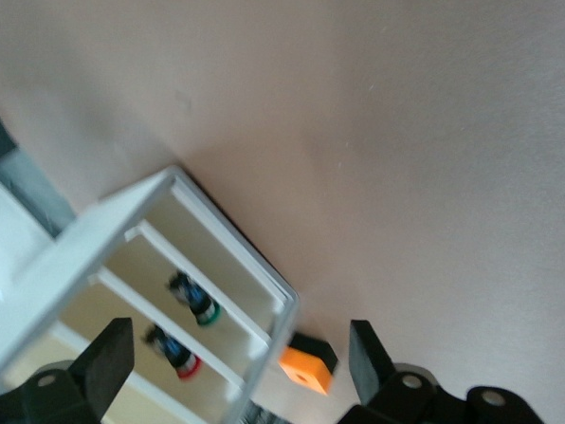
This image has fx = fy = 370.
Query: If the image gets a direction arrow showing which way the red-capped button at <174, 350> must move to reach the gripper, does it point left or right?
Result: Right
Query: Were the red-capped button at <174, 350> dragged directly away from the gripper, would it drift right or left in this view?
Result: Left
